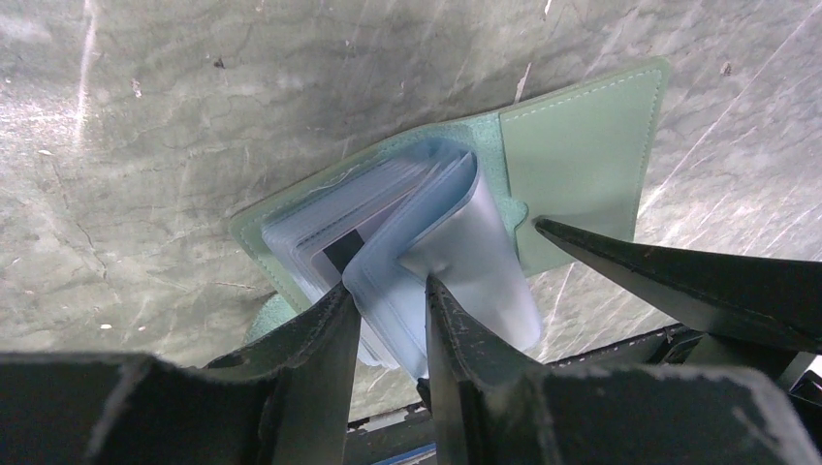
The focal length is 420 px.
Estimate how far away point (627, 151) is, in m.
0.171
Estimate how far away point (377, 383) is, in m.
0.244
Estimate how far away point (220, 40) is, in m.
0.110
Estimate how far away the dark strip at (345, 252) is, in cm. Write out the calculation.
Real span ≈ 1.2 cm
Edges: (332, 262), (362, 240)
Apparent span = √((362 - 332)² + (262 - 240)²) = 37 px
Depth = focal length · real span / apparent span = 420 · 1.2 / 37 = 13.6 cm
